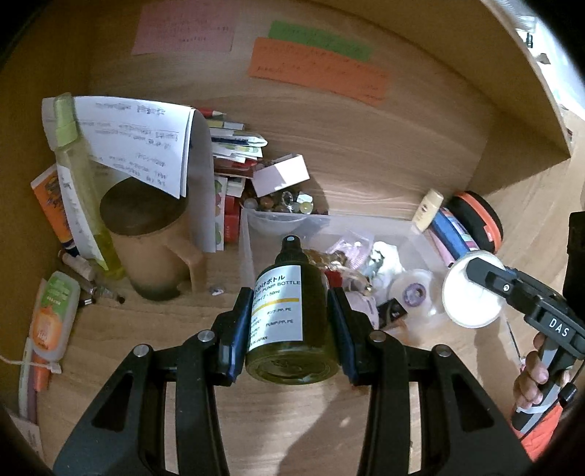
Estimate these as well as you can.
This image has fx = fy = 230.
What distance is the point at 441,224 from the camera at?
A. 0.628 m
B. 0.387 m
B
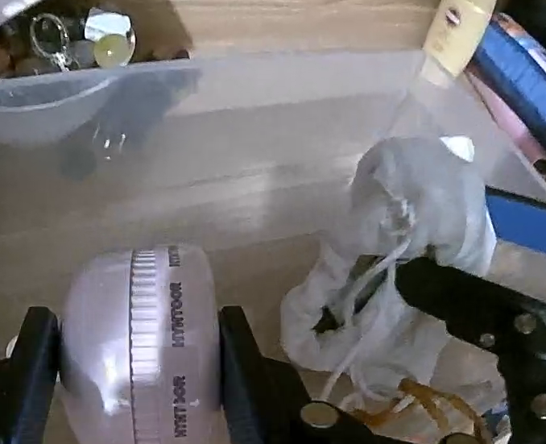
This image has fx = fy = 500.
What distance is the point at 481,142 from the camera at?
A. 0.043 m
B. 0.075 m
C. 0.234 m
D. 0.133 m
C
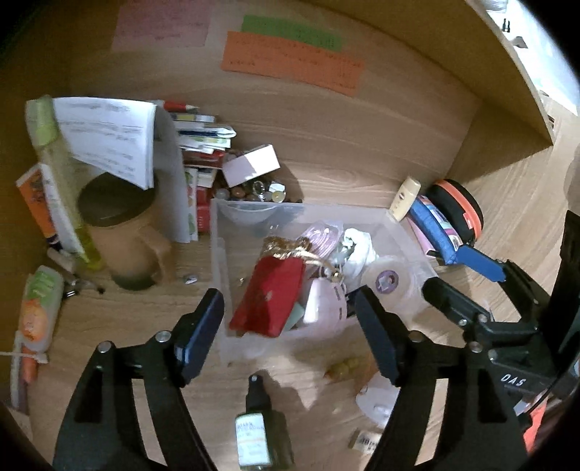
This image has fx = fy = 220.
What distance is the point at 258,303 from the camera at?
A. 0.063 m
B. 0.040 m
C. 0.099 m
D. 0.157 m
D
